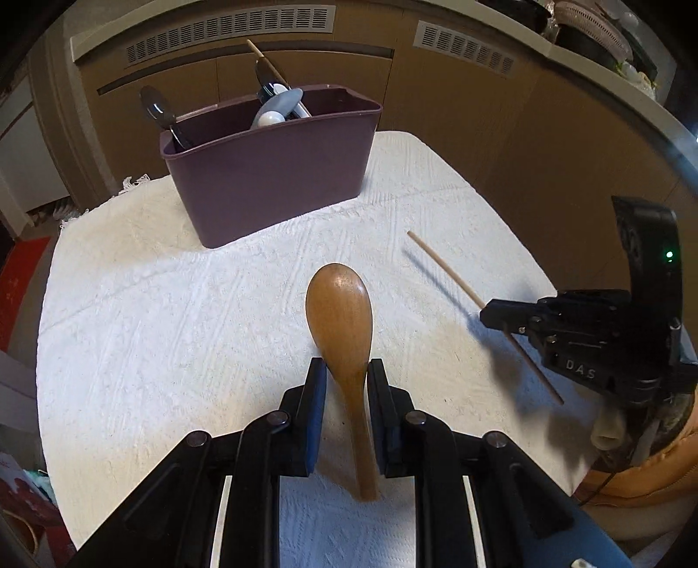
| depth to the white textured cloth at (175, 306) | 192 mm |
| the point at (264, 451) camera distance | 60 mm |
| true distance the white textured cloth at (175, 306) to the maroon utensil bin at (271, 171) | 137 mm |
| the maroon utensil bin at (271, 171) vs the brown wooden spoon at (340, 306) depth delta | 63 mm |
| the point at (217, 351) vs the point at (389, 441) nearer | The point at (389, 441) |
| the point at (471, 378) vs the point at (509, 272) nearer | The point at (471, 378) |
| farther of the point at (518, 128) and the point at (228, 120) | The point at (518, 128) |
